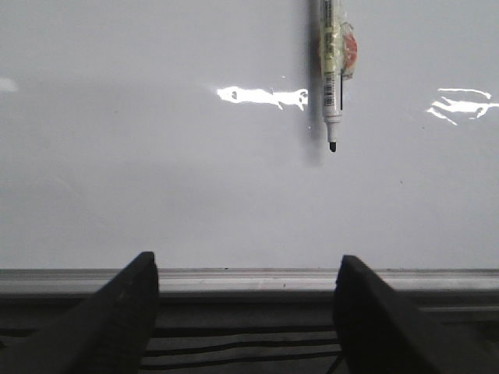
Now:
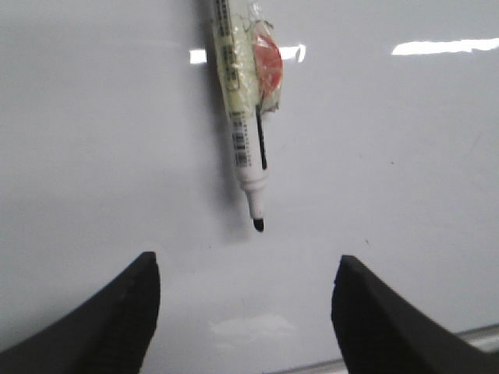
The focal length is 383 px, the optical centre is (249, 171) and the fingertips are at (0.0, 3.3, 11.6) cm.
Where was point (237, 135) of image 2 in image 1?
[327, 86]
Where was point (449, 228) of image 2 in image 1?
[462, 182]
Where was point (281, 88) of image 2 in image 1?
[354, 68]
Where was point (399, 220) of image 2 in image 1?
[426, 169]
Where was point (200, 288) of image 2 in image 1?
[285, 192]
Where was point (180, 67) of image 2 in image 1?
[293, 48]
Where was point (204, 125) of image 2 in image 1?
[303, 85]
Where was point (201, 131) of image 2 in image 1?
[300, 89]
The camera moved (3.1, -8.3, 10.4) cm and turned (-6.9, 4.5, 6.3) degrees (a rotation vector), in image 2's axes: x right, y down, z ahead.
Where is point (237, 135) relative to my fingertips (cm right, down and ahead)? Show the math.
Same point in image 1: (327, 86)
Lens distortion: small
Corrected for the turn = (327, 86) rotated by (6.9, -4.5, -6.3) degrees = (286, 31)
Shift in y = 31 - 135 = -104 px
Pixels from centre = 31 - 171 = -140 px
Depth = (focal length * move down - pixels from centre * move ahead) / shift = (383 * (-8.3) - (-140) * 10.4) / (-104) = (-3178.9 - (-1456)) / (-104) = -1722.9 / (-104) = 16.6 cm
Right of the camera = (x - centre x) * depth / focal length = (237 - 249) * 16.6 / 383 = -0.5 cm
Down from the camera = (y - centre y) * depth / focal length = (135 - 171) * 16.6 / 383 = -1.6 cm
Offset = (right, down, depth) - fingertips = (-0.5, -1.6, 16.6) - (0.0, 3.3, 11.6) = (-0.5, -4.9, 5.0) cm
If I closed now, would that point be between the fingertips? no
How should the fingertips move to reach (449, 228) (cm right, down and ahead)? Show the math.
Same point in image 1: (462, 182)
Lens distortion: small
Corrected for the turn = (462, 182) rotated by (6.9, -4.5, -6.3) degrees = (423, 115)
Shift in y = 115 - 228 = -113 px
Pixels from centre = 115 - 171 = -56 px
Depth = (focal length * move down - pixels from centre * move ahead) / shift = (383 * (-8.3) - (-56) * 10.4) / (-113) = (-3178.9 - (-582.4)) / (-113) = -2596.5 / (-113) = 23.0 cm
Right of the camera: about 11.8 cm
Down from the camera: about 3.4 cm
Offset = (right, down, depth) - fingertips = (11.8, 3.4, 23.0) - (0.0, 3.3, 11.6) = (11.8, 0.1, 11.4) cm
If I closed now, would that point be between the fingertips? no
